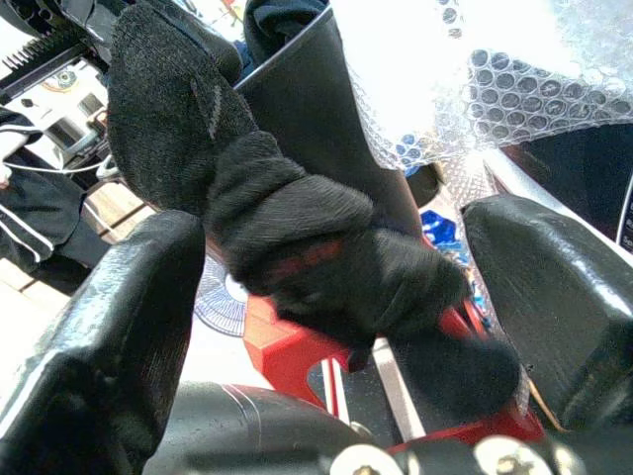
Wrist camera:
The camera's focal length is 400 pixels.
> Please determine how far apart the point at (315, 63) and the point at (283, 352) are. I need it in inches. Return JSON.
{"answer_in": 16.1}
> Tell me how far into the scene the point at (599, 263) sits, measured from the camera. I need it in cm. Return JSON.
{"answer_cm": 6.3}
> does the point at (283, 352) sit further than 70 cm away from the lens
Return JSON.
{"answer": false}
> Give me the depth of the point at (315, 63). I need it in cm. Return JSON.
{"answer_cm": 29.3}
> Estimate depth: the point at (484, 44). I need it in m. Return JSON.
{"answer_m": 0.163}
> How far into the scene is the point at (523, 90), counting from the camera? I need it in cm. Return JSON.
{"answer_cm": 16.6}
